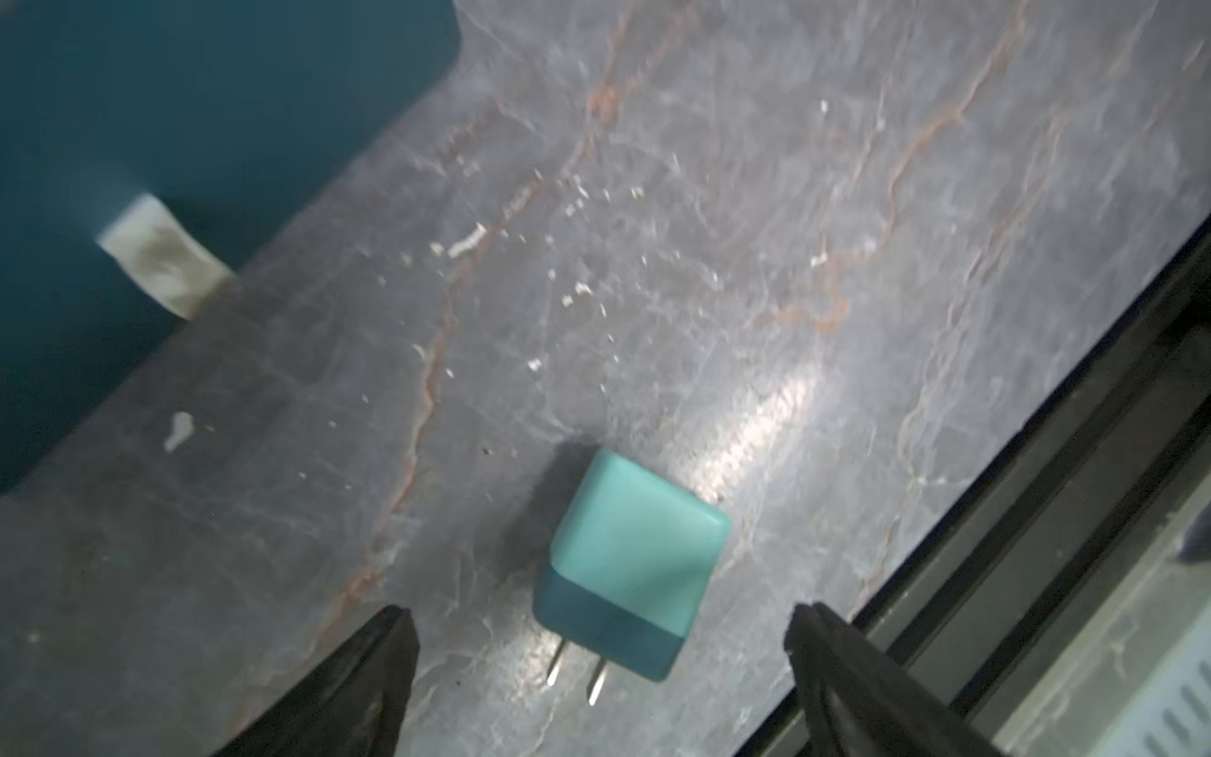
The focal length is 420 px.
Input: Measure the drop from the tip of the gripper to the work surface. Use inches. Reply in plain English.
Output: I'd estimate 1.6 inches.
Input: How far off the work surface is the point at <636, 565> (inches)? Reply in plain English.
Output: Its height is 1.0 inches.
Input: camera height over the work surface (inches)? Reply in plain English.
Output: The camera is at 5.4 inches.
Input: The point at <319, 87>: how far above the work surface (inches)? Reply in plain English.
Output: Its height is 0.9 inches.
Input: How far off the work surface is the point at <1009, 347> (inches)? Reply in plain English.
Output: Its height is 0.0 inches.
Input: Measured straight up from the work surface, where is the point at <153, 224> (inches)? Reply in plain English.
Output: Its height is 1.3 inches.
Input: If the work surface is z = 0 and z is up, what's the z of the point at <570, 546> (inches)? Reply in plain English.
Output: It's 1.0 inches up.
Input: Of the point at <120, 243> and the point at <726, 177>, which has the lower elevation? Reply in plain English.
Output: It's the point at <726, 177>.
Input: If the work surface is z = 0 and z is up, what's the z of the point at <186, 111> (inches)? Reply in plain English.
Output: It's 1.5 inches up.
